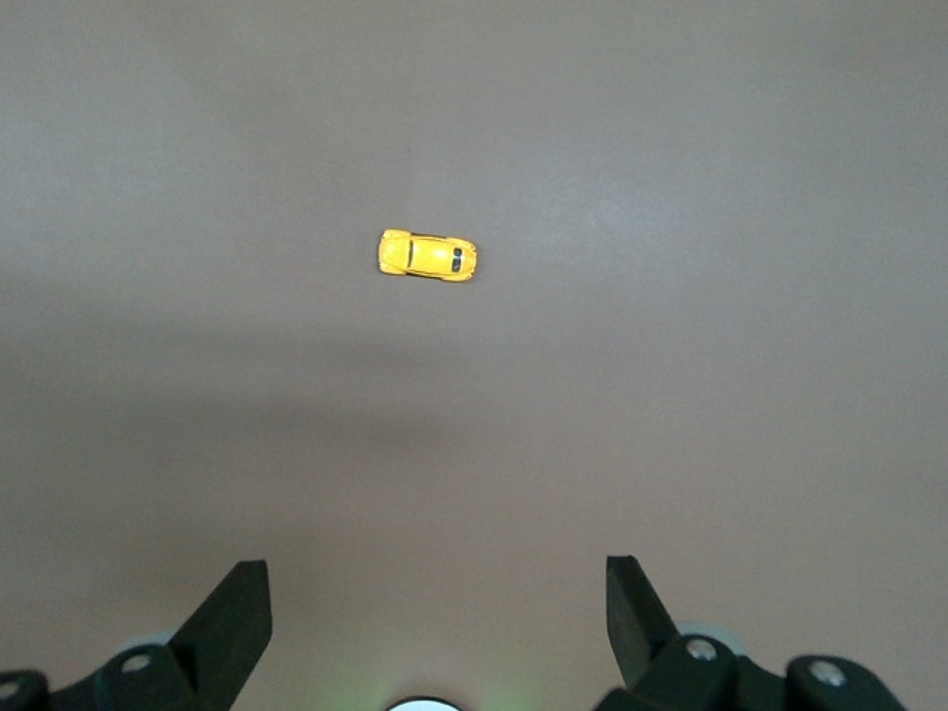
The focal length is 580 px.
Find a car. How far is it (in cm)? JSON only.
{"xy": [427, 256], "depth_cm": 59.7}
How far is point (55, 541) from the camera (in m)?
0.699
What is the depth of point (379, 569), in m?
0.696
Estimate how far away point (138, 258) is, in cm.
64.4
